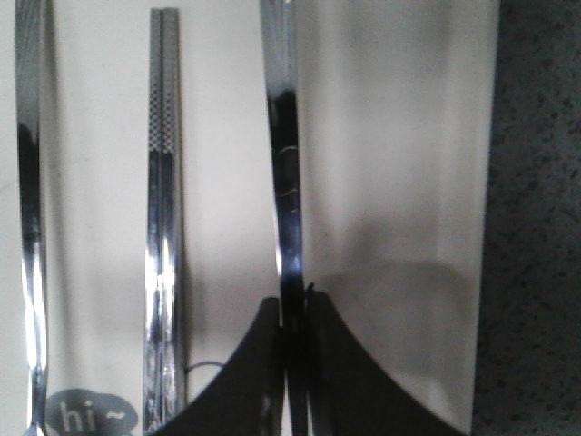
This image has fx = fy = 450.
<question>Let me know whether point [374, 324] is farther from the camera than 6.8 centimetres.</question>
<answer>Yes.</answer>
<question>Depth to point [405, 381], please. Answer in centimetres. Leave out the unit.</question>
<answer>13.1</answer>
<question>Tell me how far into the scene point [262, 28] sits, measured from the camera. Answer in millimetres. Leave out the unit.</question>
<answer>127</answer>
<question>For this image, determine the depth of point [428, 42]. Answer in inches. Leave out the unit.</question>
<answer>4.8</answer>
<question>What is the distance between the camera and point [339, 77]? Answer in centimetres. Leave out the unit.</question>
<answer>12.6</answer>
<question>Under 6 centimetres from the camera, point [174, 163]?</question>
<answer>No.</answer>
